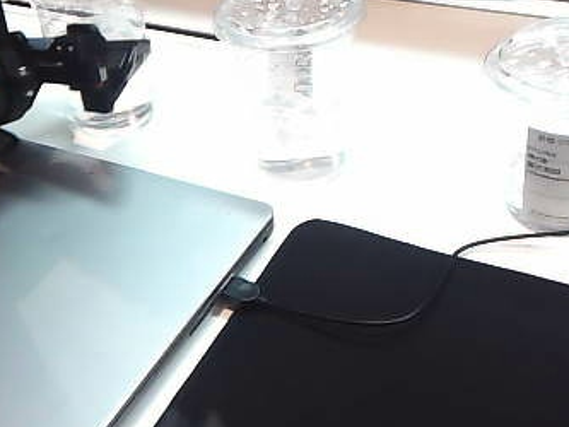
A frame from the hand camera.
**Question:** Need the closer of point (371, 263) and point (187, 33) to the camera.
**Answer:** point (371, 263)

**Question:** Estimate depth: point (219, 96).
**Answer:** roughly 64.3 centimetres

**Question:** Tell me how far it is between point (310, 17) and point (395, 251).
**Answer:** roughly 15.1 centimetres

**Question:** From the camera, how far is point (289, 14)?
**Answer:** roughly 47.2 centimetres

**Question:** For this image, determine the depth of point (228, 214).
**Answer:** roughly 48.7 centimetres

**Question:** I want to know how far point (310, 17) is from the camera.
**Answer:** roughly 46.8 centimetres

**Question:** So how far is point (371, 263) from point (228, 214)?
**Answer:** roughly 9.4 centimetres

